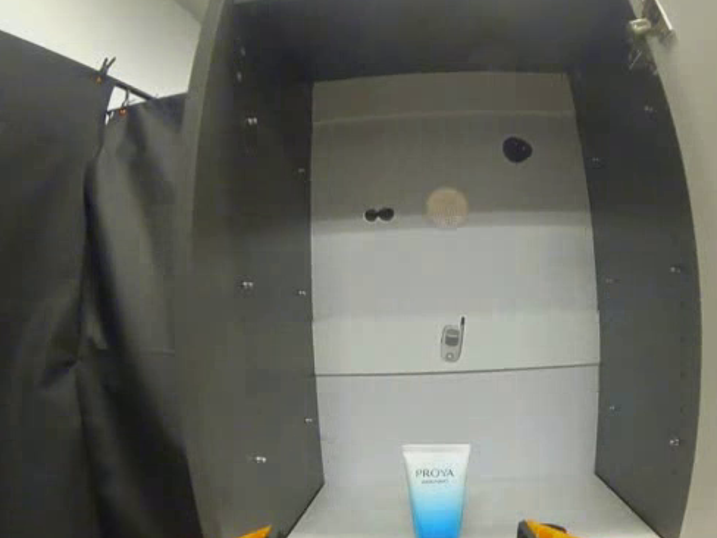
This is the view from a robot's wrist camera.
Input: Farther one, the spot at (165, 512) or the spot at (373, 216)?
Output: the spot at (165, 512)
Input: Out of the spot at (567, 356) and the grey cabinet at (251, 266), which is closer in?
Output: the grey cabinet at (251, 266)
